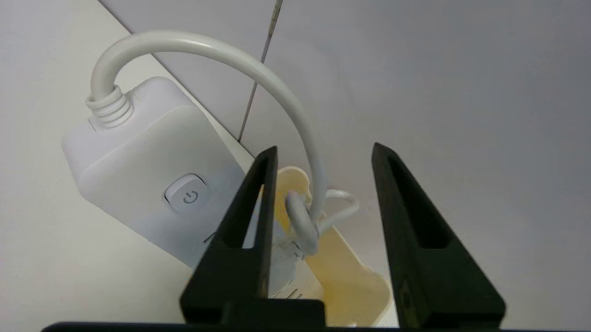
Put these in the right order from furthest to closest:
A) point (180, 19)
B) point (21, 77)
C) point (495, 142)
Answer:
1. point (21, 77)
2. point (180, 19)
3. point (495, 142)

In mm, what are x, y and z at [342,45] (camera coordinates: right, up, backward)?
(28, 76, -186)

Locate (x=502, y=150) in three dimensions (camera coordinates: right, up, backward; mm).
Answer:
(108, 9, -157)

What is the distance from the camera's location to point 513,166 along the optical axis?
15.8 centimetres

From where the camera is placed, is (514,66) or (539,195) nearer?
(514,66)

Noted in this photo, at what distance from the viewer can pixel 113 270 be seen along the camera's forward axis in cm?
27.1

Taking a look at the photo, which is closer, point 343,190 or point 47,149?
point 343,190

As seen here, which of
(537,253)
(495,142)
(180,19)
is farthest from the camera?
(180,19)

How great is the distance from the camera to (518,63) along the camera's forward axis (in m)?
0.130

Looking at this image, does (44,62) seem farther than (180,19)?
Yes

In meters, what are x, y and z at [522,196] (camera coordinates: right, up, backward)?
(0.125, -0.016, -0.165)

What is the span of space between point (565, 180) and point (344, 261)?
0.531 ft

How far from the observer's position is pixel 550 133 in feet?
0.451

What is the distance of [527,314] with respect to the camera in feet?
0.700

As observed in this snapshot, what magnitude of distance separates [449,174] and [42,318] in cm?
32.9

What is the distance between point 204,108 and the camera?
0.368 metres

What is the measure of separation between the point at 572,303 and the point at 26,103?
1.630 ft

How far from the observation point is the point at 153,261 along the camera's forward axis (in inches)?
11.21

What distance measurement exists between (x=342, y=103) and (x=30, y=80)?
347 millimetres

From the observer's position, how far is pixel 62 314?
0.246 m

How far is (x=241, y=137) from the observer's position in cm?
34.8

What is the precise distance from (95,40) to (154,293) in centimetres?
31.6

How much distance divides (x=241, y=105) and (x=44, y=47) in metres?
0.253
